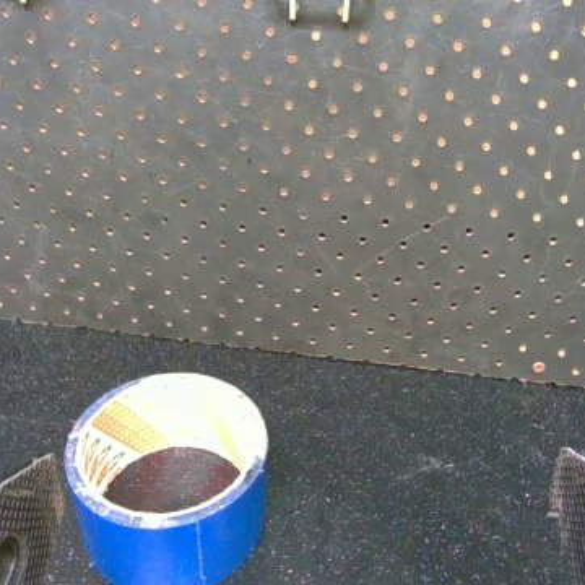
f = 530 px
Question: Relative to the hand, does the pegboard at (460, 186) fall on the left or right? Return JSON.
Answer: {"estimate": "right"}

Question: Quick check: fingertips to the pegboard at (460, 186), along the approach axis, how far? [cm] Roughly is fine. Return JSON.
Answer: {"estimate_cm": 24}

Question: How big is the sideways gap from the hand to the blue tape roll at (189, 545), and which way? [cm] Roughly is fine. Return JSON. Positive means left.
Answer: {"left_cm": 5}

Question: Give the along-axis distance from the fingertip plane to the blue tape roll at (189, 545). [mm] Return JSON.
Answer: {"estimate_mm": 67}

